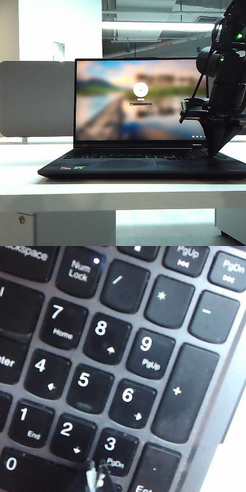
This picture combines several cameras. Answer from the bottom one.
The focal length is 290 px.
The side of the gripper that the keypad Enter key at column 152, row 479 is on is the right.
